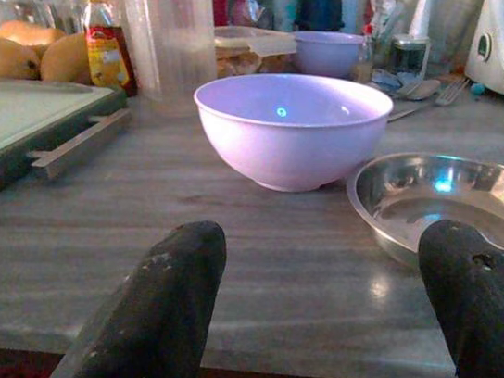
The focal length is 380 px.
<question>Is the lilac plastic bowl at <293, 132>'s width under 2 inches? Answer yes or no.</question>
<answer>No.</answer>
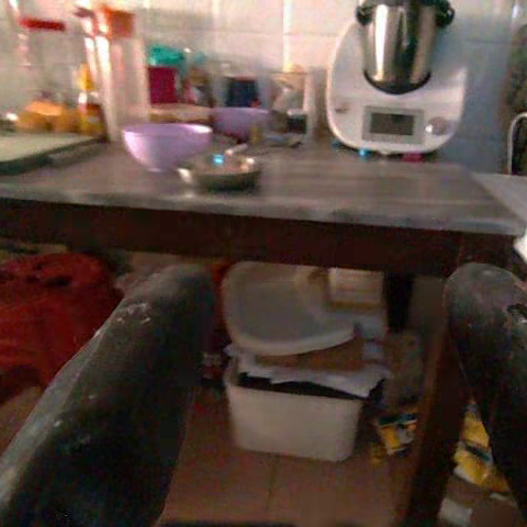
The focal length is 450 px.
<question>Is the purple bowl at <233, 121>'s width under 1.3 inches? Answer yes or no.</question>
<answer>No.</answer>
